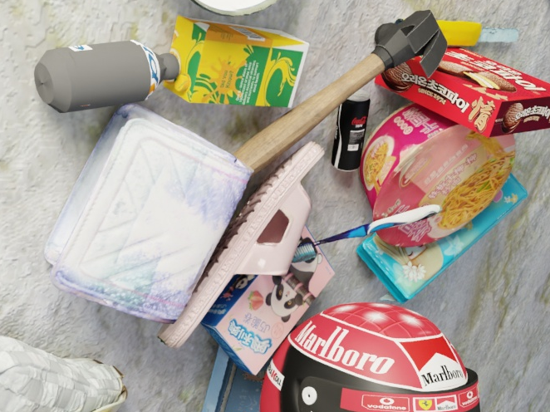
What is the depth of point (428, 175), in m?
0.815
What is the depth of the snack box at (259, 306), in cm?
81.7
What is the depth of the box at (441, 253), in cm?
100.0
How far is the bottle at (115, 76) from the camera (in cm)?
57.2
